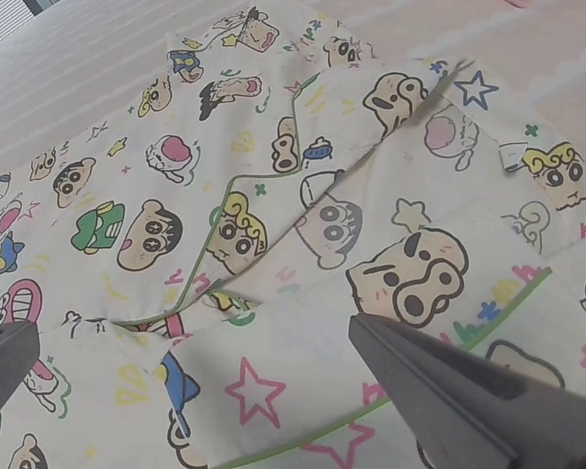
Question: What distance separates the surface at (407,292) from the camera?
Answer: Close to 5.7 in.

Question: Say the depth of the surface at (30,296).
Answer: It's roughly 8.2 in from the lens.

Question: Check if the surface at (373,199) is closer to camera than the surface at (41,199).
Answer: Yep

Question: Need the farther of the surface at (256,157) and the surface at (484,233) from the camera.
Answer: The surface at (256,157), I'd say.

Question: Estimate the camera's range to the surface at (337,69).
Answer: Its depth is about 8.9 in.

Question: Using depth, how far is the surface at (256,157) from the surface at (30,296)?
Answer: ~7.9 in

